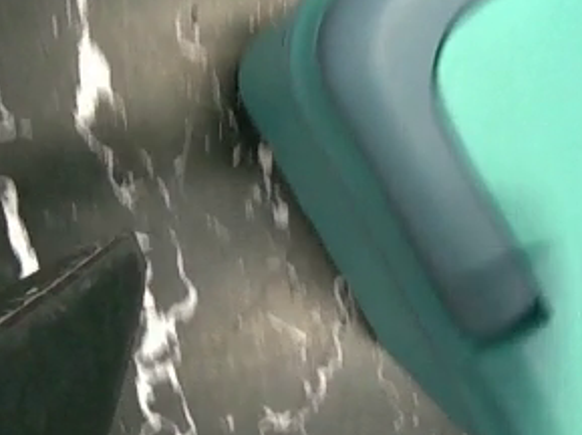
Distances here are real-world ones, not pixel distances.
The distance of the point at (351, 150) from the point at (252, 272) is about 6.0 inches.
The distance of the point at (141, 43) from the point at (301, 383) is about 5.6 inches.
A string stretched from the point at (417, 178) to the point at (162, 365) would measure 7.0 inches.
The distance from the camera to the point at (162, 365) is 12.0 inches.
